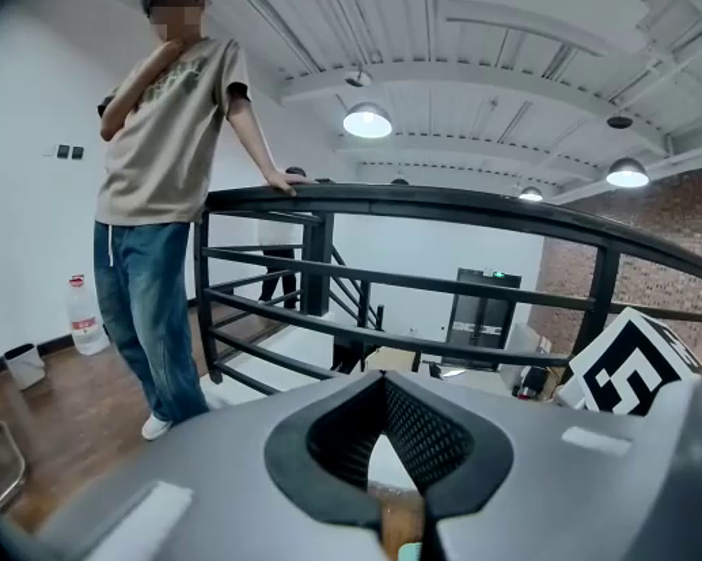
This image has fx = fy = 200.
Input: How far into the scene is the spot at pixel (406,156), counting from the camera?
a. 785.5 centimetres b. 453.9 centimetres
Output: b.
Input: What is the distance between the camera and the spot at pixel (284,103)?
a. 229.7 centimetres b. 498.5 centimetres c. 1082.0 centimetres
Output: a.
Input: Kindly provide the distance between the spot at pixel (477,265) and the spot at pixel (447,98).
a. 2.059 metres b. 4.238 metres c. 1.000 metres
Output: b.
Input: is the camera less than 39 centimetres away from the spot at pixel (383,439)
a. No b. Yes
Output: a.
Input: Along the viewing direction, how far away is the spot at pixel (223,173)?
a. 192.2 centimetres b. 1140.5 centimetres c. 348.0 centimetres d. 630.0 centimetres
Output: a.
